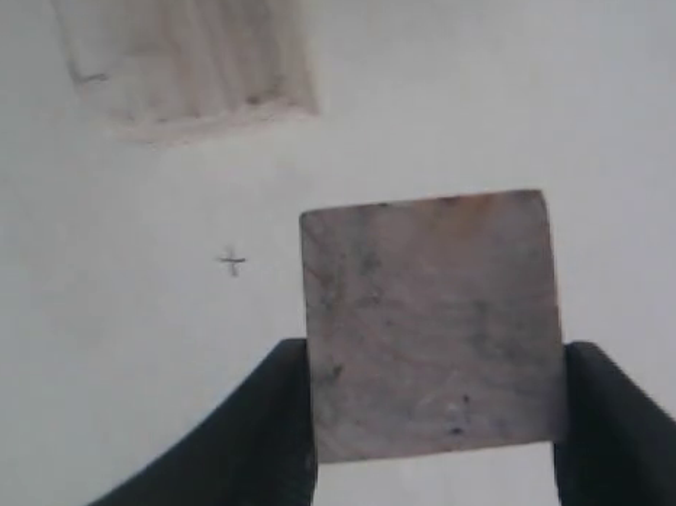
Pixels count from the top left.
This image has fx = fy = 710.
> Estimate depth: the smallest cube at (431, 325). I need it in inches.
3.9 in
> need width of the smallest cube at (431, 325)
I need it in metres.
0.035 m
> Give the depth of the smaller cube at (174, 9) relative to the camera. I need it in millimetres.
162 mm
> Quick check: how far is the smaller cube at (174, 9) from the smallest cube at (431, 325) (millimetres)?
105 mm
